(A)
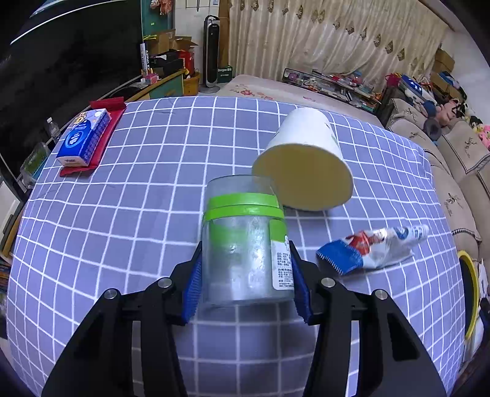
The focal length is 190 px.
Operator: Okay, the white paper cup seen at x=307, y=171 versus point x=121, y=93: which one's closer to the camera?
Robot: The white paper cup seen at x=307, y=171, by the look of it.
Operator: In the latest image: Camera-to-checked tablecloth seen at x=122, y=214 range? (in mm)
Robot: Its depth is about 128 millimetres.
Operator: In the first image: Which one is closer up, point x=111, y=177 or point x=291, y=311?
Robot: Point x=291, y=311.
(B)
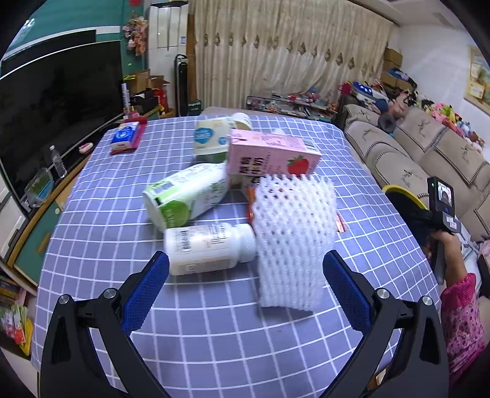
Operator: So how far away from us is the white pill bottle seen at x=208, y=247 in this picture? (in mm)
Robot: Depth: 160 millimetres.
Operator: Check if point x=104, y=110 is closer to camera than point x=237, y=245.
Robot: no
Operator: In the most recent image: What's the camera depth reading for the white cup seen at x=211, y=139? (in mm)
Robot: The camera is 271 millimetres from the white cup seen at x=211, y=139.
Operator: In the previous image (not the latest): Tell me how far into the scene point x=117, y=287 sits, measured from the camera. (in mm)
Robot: Roughly 96 millimetres from the viewpoint.
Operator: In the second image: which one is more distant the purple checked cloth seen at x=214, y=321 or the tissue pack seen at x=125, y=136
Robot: The tissue pack sits farther back.
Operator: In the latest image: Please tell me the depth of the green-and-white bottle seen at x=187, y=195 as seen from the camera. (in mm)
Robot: 197 millimetres or so.
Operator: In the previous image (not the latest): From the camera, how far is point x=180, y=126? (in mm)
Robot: Roughly 186 millimetres from the viewpoint.
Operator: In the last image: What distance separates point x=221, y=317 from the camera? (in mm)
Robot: It's about 151 millimetres away.
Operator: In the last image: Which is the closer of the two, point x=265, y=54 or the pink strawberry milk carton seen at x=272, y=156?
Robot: the pink strawberry milk carton seen at x=272, y=156
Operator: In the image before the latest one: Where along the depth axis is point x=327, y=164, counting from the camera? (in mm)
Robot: The camera is 103 millimetres from point x=327, y=164.
